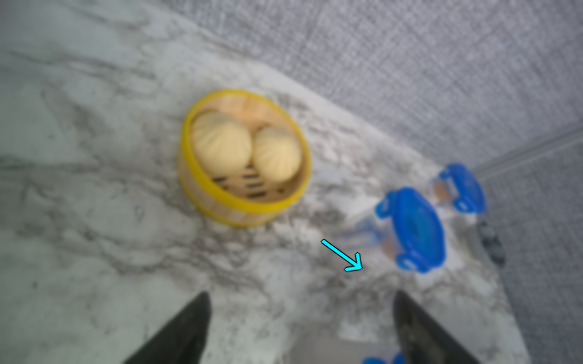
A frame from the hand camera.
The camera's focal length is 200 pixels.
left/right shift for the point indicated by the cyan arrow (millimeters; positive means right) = 81
